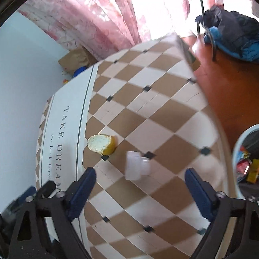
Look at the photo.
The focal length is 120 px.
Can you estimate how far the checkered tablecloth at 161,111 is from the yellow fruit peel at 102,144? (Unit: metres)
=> ~0.109 m
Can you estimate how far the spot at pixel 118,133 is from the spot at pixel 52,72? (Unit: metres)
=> ~1.026 m
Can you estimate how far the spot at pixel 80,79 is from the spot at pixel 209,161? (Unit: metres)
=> ~0.388 m
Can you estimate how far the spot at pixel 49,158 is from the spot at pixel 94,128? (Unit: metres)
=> ~0.210 m
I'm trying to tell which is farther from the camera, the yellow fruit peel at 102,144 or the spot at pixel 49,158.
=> the spot at pixel 49,158
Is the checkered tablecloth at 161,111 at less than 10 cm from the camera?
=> no
